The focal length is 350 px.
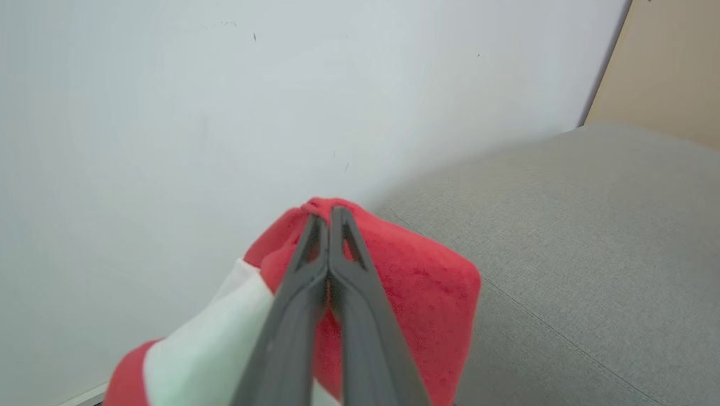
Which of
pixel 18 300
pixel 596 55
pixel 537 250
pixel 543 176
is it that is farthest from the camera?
pixel 596 55

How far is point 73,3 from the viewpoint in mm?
295

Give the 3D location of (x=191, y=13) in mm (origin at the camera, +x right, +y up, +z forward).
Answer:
(-196, 222, 371)

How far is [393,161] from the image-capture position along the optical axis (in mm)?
763

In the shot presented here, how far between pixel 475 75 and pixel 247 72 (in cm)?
55.8

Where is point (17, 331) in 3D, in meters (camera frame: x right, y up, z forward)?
(-0.442, -0.169, 0.396)

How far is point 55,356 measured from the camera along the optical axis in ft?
1.465

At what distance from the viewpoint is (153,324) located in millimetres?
540

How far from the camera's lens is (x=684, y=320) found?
44.5 centimetres

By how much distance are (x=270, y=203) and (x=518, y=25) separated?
71.3cm

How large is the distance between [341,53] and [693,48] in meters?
1.213

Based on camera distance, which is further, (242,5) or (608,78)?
(608,78)

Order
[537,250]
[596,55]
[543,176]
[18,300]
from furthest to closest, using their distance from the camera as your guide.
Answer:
[596,55] → [543,176] → [537,250] → [18,300]

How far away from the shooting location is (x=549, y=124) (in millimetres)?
1245

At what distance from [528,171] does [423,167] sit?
0.223m

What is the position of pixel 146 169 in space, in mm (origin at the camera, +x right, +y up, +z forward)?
(-276, 42, 420)

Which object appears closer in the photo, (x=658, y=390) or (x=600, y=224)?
(x=658, y=390)

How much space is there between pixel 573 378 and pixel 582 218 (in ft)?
0.871

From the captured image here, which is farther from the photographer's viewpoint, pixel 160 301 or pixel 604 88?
pixel 604 88

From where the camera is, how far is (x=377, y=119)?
668 mm

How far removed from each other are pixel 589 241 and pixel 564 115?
3.108 feet

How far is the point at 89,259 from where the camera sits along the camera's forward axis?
42.1 centimetres

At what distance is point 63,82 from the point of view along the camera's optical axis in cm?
31.8
